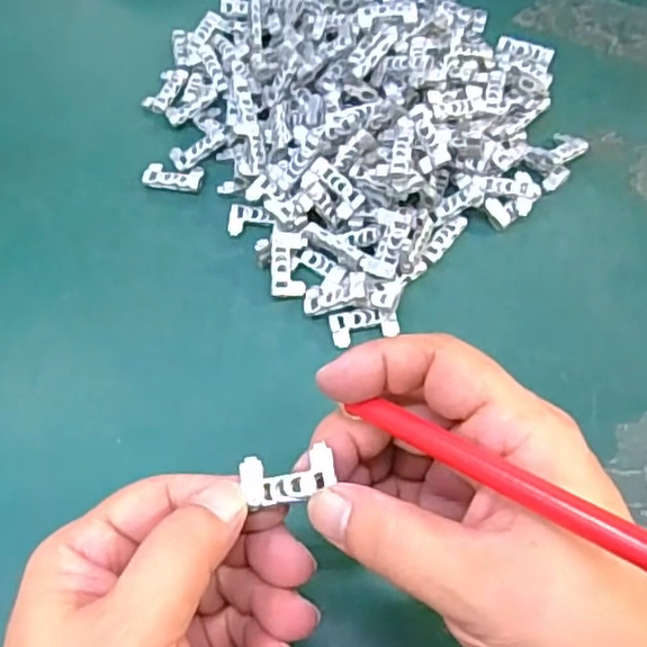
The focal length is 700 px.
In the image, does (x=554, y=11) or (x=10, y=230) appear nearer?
(x=10, y=230)

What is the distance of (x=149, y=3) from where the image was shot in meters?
0.432

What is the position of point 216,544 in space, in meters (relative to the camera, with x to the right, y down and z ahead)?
(-0.031, 0.063, 0.200)

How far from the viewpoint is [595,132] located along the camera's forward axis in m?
0.373

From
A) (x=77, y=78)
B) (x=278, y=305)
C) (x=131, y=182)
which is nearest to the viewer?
(x=278, y=305)

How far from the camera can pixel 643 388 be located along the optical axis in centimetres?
30.7

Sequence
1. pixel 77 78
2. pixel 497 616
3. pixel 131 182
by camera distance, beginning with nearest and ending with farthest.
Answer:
1. pixel 497 616
2. pixel 131 182
3. pixel 77 78

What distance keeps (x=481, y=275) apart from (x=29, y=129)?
26.1 cm

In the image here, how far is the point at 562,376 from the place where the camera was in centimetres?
30.9

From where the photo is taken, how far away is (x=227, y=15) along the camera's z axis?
0.410 meters

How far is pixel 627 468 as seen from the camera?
0.954 ft

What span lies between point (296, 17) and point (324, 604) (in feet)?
1.023

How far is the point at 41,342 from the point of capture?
31.9 centimetres

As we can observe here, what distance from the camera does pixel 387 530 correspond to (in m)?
0.194

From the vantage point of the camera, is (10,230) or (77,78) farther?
(77,78)

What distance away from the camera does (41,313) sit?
327mm

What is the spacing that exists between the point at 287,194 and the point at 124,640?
21.9 centimetres

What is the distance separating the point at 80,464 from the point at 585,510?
0.665 feet

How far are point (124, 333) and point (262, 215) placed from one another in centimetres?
8.9

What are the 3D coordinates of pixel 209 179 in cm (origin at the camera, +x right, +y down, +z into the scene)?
(-6.0, -7.5, 36.2)

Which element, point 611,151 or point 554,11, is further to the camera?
point 554,11

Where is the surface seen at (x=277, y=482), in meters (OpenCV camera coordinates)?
(-0.014, 0.049, 0.218)

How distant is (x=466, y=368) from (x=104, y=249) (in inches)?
8.30
